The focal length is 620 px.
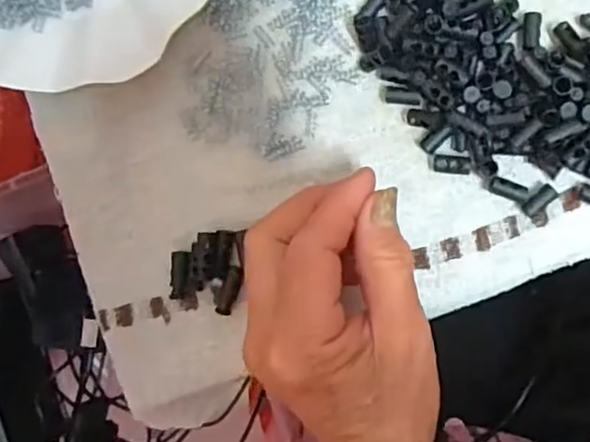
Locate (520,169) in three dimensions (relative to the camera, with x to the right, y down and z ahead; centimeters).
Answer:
(11.5, -2.7, 30.1)

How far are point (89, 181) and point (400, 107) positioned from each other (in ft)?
0.560

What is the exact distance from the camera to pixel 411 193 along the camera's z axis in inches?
12.30

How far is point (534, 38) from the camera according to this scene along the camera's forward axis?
0.950 feet

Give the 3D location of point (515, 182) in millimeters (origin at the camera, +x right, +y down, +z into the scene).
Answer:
(111, -20, 298)

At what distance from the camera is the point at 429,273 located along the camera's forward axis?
0.313m

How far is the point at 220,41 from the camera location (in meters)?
0.324

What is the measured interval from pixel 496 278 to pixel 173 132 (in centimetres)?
18.4

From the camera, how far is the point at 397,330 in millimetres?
253

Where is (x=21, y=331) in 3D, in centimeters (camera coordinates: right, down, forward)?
(-25.7, 10.1, 64.2)

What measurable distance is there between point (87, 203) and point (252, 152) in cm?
9.4

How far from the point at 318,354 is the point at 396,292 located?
1.66 inches

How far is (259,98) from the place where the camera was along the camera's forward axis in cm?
32.1

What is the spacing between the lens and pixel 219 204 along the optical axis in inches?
13.16

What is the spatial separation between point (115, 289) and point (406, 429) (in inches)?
6.75

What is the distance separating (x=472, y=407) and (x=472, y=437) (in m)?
0.020

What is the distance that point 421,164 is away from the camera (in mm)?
311

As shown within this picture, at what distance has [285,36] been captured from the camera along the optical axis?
0.318 meters

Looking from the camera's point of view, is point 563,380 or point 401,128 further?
point 563,380
